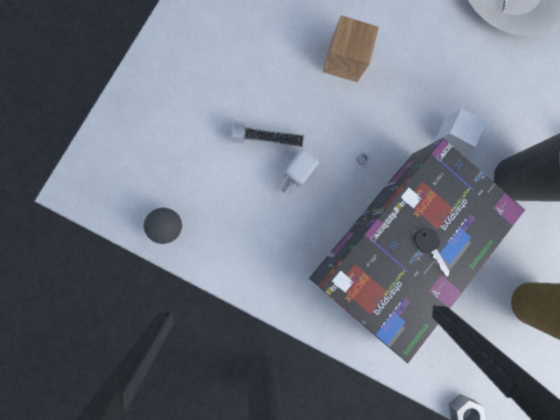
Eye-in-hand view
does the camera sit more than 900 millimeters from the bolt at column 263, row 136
no
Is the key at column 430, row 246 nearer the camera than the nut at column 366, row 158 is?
yes
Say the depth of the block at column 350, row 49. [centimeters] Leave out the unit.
36.7
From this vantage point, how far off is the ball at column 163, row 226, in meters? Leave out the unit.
0.343
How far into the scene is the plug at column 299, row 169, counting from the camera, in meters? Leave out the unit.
0.371
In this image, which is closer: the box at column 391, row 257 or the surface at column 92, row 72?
box at column 391, row 257
